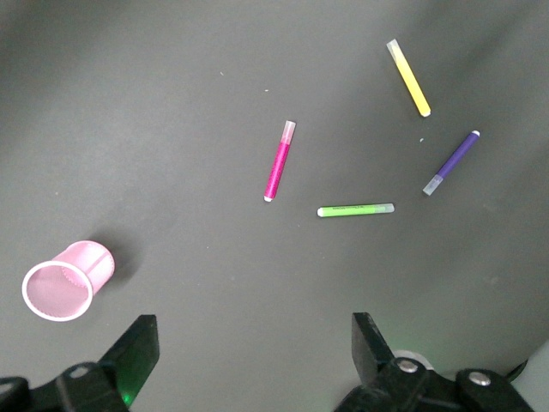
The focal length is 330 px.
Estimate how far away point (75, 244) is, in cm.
53.6
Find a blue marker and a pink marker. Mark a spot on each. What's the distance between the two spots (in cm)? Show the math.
Blue marker: at (460, 152), depth ≈ 57.1 cm
Pink marker: at (283, 150), depth ≈ 53.6 cm
Difference across the image ≈ 30.6 cm
Depth difference = 57.1 - 53.6 = 3.5 cm
Total distance = sqrt(difference across the image^2 + depth difference^2) = sqrt(30.6^2 + 3.5^2) = 30.8 cm
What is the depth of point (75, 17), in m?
0.467
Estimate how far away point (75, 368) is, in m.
0.106
